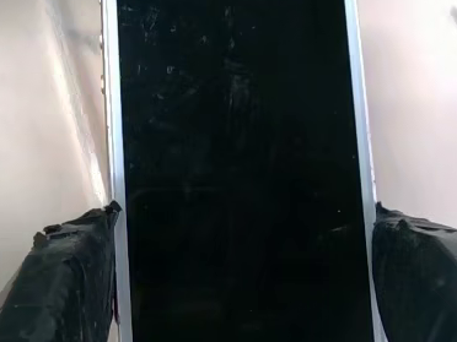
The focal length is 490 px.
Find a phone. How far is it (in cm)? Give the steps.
Position in the image: (238, 180)
Opposite edges: (110, 188), (373, 173)
Apparent span = √((373 - 110)² + (188 - 173)²) = 263 px
True span ≈ 5.4 cm
Distance from the camera = focal length × true span / apparent span = 490 × 5.4 / 263 = 10.1 cm
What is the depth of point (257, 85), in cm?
10.2
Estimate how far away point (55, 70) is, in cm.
13.1
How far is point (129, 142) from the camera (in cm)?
9.9
